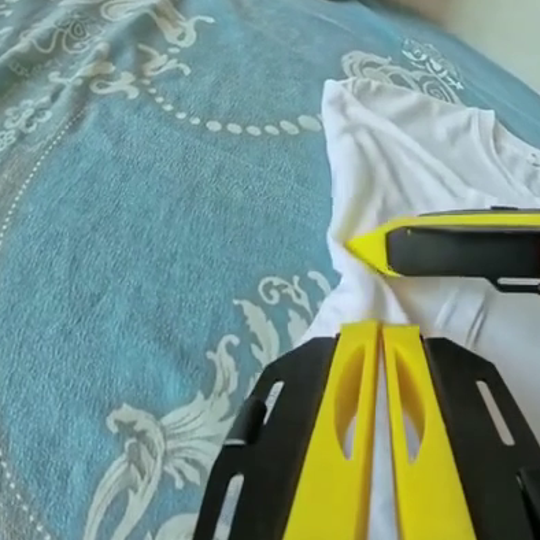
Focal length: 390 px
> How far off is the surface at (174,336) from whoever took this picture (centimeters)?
That's 24.3 centimeters.
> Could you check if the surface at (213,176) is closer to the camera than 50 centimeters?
Yes
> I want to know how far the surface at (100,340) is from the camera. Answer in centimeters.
The surface at (100,340) sits about 22.9 centimeters away.
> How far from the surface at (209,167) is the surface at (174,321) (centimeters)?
Best guess: 14.3 centimeters.
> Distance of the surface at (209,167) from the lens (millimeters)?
The depth is 330 millimeters.
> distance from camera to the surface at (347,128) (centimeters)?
The depth is 39.9 centimeters.
